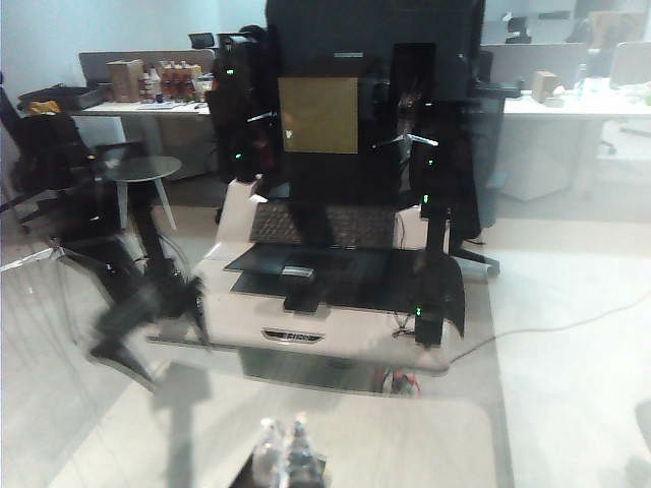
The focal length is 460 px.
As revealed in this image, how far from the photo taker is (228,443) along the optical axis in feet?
2.744

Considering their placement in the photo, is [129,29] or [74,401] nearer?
[74,401]

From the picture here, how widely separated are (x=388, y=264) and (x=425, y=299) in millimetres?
262

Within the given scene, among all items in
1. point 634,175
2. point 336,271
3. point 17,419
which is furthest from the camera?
point 634,175

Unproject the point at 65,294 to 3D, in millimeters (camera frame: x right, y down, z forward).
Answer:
(-1484, 290, 2599)

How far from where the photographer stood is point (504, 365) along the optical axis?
1.912 metres

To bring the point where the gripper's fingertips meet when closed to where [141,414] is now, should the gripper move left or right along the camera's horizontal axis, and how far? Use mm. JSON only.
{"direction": "left", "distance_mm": 360}

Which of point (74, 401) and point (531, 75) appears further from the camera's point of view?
point (531, 75)

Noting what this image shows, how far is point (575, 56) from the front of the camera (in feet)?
11.053

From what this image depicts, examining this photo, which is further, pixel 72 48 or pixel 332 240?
pixel 72 48

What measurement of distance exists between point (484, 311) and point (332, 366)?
147.5cm

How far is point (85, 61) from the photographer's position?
3.686 metres

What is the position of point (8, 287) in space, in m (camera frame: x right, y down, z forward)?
(-1.864, 0.259, 2.682)

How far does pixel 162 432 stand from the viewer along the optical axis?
0.866m

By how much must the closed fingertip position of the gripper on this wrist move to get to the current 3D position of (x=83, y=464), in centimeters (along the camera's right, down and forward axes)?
(-42.3, 35.0, 71.4)

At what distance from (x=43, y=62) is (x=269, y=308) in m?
3.465

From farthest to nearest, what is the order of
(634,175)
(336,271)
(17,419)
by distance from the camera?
(634,175) → (17,419) → (336,271)

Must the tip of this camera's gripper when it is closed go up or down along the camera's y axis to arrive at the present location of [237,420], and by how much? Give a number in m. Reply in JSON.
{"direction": "down", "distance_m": 0.303}

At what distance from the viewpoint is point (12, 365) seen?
206.0cm

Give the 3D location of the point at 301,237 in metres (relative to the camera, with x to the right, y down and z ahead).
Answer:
(-0.090, -0.015, 1.403)

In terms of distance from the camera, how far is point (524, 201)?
3.463m

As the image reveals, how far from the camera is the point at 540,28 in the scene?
3.331 metres

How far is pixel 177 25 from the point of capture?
4009mm

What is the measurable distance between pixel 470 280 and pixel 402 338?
1.627 m

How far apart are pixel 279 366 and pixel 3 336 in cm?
194.5

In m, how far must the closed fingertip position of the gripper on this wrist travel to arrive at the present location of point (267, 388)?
0.911

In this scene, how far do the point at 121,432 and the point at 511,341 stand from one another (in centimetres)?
168.1
